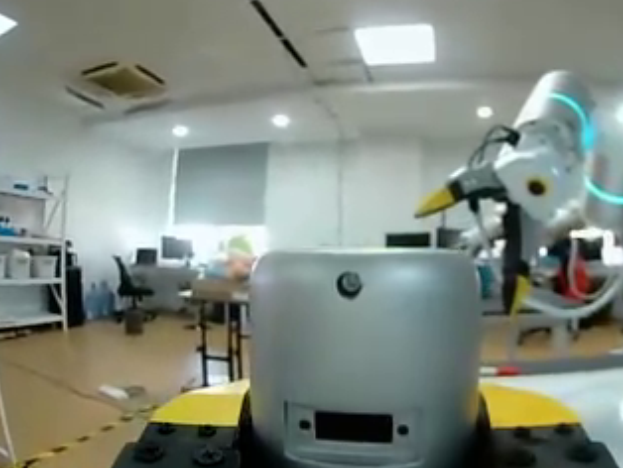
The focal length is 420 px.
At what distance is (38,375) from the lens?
2.436 meters

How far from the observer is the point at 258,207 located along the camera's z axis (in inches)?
202.30

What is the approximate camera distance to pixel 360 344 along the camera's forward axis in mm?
73

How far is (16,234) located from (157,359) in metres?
1.950

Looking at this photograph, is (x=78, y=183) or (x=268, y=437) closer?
(x=268, y=437)

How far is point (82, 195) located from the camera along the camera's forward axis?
4.606 m

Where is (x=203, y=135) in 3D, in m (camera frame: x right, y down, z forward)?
(-1.419, -1.239, 5.213)

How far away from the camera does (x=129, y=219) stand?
17.215 feet

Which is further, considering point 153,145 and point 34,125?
point 153,145

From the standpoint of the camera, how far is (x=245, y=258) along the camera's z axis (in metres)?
2.263

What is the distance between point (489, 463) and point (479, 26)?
332.9cm

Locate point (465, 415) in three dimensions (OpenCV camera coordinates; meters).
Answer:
(0.029, 0.036, 0.074)

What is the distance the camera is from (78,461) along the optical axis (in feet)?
4.912

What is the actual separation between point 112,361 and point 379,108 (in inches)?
141.99

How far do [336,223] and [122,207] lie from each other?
2804 millimetres

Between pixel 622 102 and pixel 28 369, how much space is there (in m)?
5.895

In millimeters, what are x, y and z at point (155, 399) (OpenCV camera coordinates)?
(-1023, 1060, 2431)

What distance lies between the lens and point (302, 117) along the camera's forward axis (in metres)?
4.642

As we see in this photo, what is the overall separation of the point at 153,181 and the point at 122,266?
4.475 ft

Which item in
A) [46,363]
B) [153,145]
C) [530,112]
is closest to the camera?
[530,112]

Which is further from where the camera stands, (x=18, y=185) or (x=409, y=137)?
(x=409, y=137)

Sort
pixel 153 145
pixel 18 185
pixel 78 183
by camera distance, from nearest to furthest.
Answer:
pixel 18 185
pixel 78 183
pixel 153 145

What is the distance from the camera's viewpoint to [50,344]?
131.03 inches
